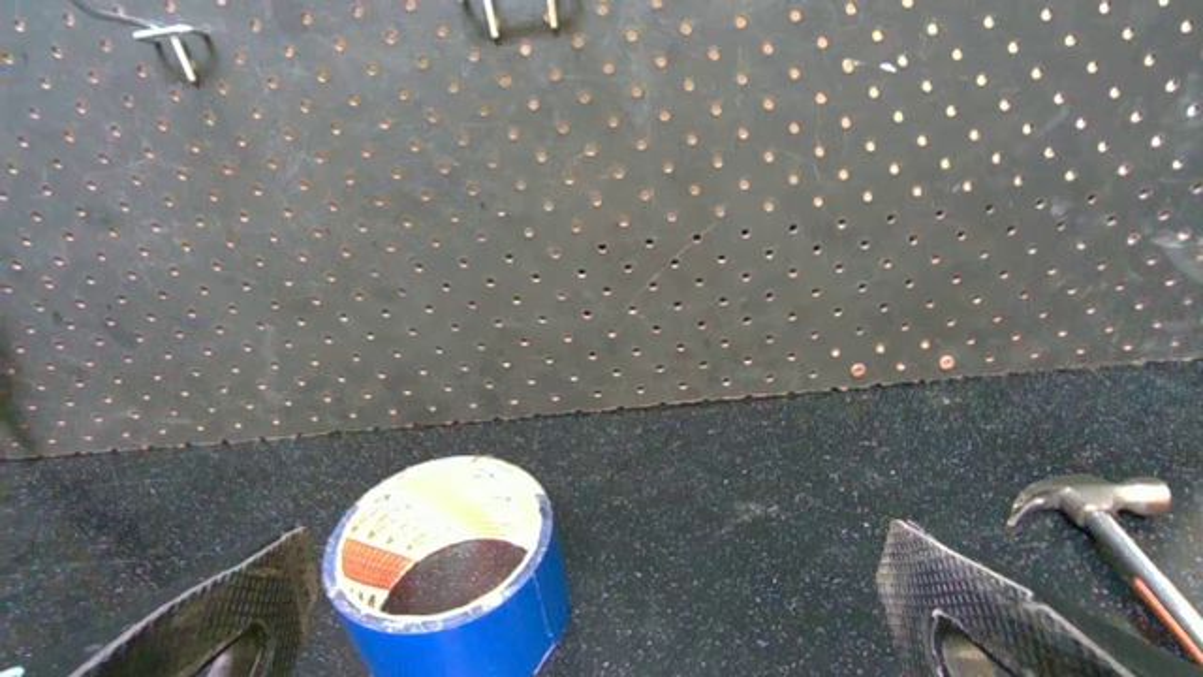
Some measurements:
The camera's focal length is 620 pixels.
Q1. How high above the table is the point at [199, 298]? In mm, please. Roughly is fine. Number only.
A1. 98

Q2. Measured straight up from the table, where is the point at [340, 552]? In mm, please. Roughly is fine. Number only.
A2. 52

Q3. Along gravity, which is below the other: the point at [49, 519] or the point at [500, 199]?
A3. point at [49, 519]

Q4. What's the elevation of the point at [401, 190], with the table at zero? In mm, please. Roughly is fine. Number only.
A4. 145

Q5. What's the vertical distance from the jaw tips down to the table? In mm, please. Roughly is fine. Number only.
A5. 153

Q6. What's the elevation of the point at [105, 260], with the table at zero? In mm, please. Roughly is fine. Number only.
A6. 126

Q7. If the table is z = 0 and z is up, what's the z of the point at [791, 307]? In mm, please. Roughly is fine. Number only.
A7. 55

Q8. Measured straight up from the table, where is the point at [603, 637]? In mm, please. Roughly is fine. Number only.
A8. 0

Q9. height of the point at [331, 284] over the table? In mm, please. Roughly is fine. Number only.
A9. 98

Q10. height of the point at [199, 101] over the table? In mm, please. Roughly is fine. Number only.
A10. 201

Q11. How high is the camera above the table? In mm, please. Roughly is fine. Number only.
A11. 230

